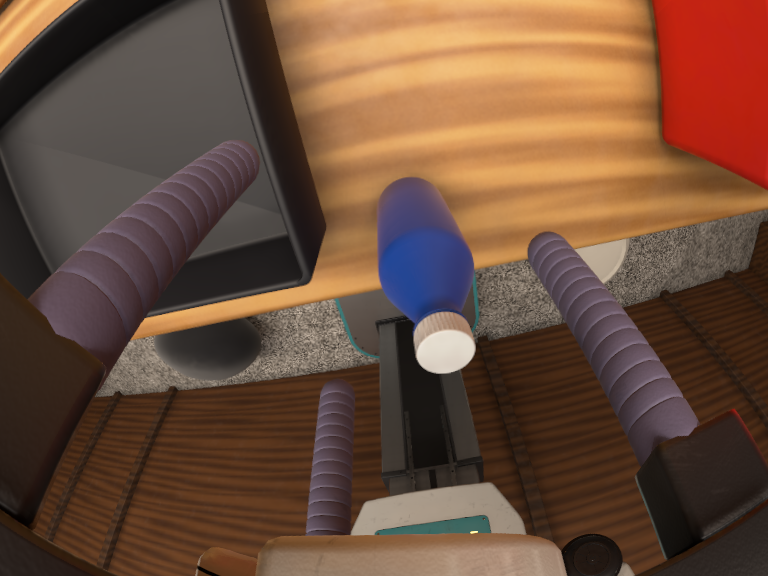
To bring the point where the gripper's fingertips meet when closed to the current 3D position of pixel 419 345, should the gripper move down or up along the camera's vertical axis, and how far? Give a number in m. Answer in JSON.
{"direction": "down", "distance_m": 0.034}

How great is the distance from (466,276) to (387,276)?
5.2 centimetres

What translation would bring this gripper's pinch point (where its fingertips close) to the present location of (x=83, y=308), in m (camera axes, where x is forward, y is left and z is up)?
(-0.105, 0.036, -0.008)

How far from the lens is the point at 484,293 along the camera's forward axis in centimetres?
157.0

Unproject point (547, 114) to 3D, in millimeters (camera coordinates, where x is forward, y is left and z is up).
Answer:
(316, -167, 178)

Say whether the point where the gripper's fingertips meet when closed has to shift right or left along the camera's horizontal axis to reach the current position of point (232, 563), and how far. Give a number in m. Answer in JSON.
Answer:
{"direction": "left", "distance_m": 0.022}

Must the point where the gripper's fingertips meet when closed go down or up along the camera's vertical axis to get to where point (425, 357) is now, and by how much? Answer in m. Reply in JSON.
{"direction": "down", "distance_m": 0.042}

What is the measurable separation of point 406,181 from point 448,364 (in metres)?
0.20

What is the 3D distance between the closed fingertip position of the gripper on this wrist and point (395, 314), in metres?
1.16

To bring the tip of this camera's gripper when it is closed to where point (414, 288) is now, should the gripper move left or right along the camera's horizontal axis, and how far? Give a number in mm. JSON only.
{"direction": "right", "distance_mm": 21}

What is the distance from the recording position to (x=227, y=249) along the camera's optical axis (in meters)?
0.38

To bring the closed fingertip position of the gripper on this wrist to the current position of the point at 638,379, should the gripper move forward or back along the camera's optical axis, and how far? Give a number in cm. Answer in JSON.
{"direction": "back", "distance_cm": 7.4}

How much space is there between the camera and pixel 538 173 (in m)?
0.35

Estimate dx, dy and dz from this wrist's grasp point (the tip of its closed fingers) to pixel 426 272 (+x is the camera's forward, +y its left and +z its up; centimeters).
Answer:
(7.7, -2.9, 0.5)

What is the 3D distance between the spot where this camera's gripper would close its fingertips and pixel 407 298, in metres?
0.08

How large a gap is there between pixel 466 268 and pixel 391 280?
50 mm

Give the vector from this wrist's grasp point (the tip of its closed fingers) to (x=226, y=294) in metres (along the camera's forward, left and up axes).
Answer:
(0.155, 0.134, -0.011)

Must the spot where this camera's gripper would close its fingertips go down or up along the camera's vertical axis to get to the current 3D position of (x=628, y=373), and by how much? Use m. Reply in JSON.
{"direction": "down", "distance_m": 0.025}

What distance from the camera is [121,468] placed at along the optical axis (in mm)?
1421

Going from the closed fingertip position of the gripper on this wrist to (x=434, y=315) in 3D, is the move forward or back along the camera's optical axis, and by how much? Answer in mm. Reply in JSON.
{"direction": "forward", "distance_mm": 50}
